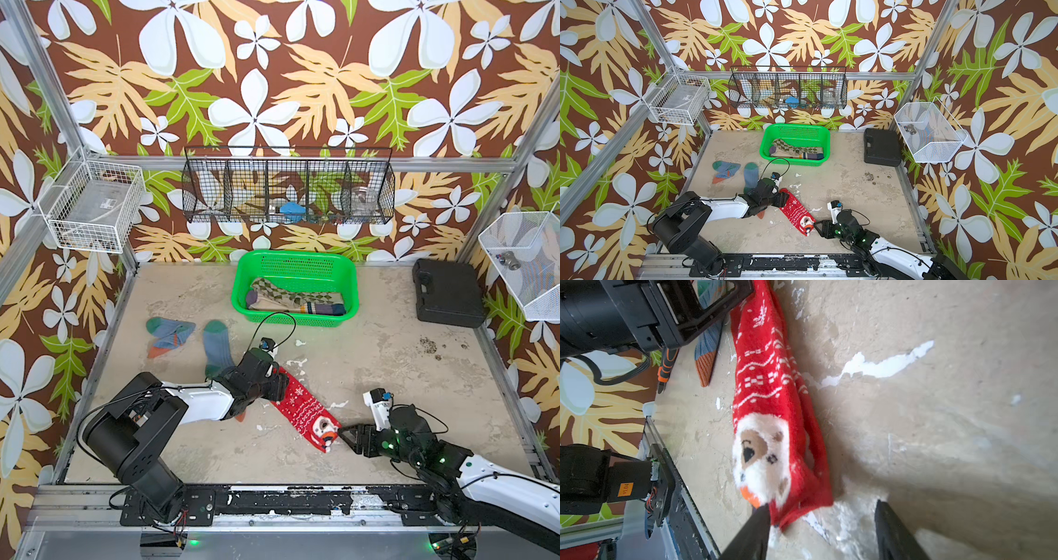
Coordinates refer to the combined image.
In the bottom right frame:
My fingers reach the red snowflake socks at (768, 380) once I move 38 mm to the left, 39 mm up and 68 mm forward.
